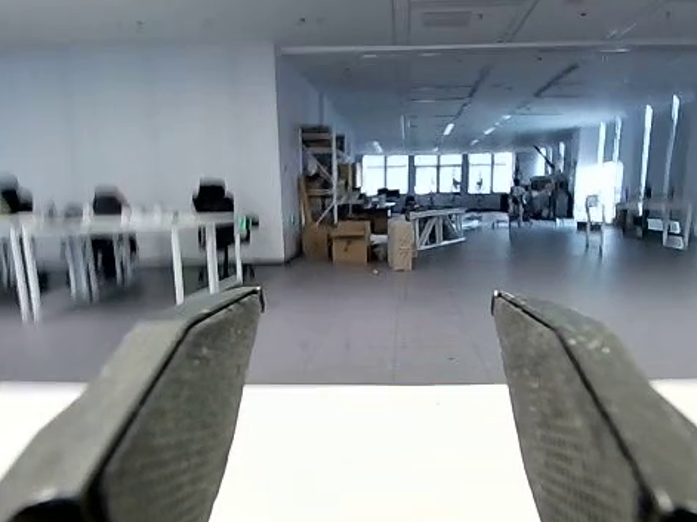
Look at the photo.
Estimate how far from the lens point (555, 314) is. Roughly is fine.
around 7 cm
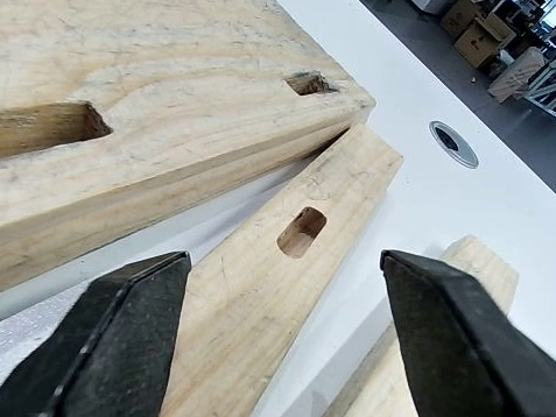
Estimate how far from the lens point (203, 374) is. Roughly is fine.
around 9 cm
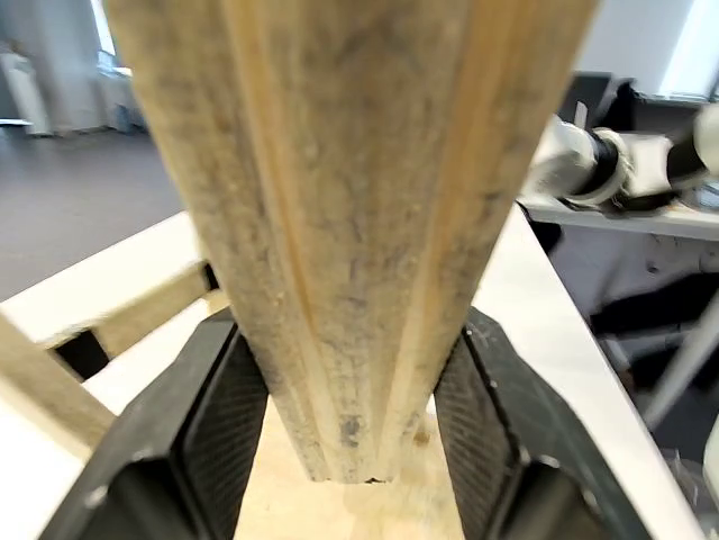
Estimate how far from the lens point (351, 401) is. Roughly is fine.
around 8 cm
